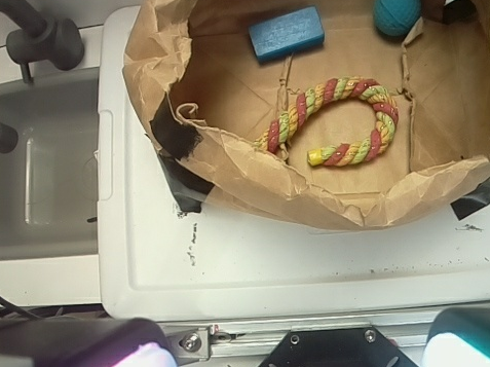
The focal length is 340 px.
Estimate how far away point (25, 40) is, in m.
0.278
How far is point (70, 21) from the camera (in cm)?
29.9
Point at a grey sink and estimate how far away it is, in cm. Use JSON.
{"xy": [29, 183], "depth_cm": 31.6}
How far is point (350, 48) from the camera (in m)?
0.291
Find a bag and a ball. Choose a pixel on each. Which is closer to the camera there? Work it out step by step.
Bag: at (286, 189), depth ≈ 16.5 cm
Ball: at (397, 9), depth ≈ 26.0 cm
Depths: 16.5 < 26.0
Closer to the camera: bag
